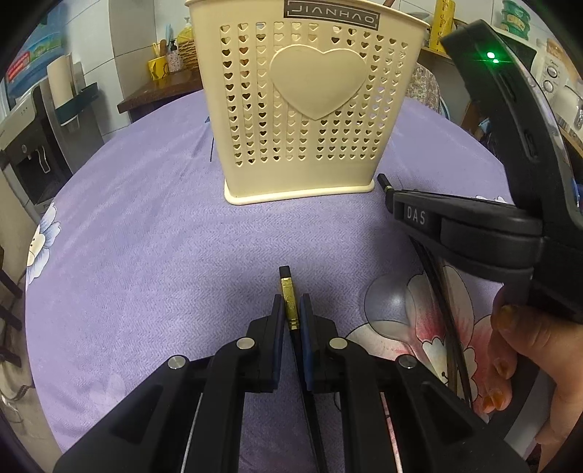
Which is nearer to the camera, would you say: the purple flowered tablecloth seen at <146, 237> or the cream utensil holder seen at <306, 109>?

The cream utensil holder.

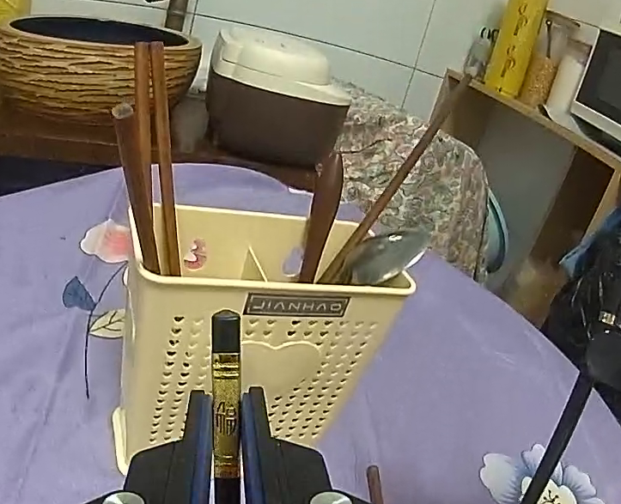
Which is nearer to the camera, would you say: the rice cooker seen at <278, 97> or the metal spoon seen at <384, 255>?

The metal spoon.

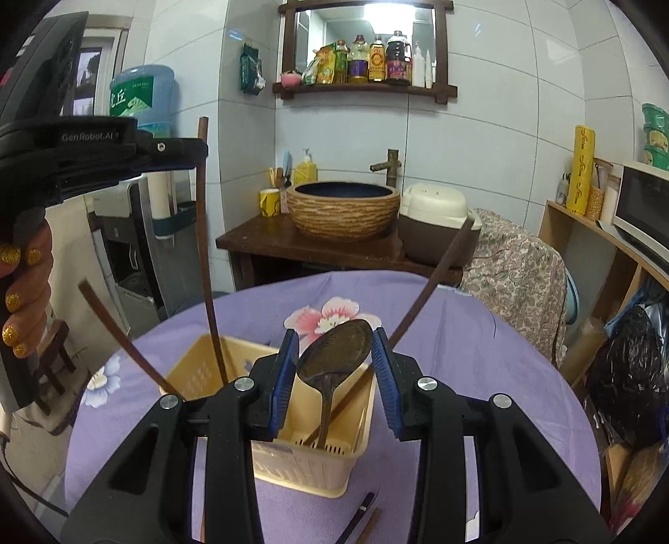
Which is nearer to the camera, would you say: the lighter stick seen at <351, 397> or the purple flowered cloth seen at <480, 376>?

The lighter stick.

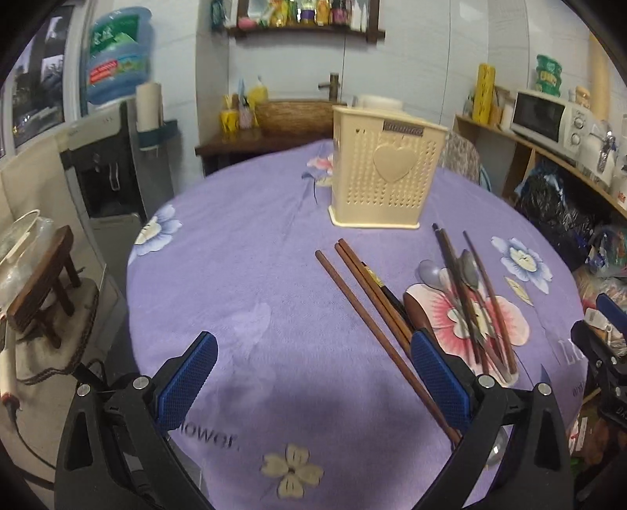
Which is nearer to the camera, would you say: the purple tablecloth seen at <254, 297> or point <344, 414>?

Point <344, 414>.

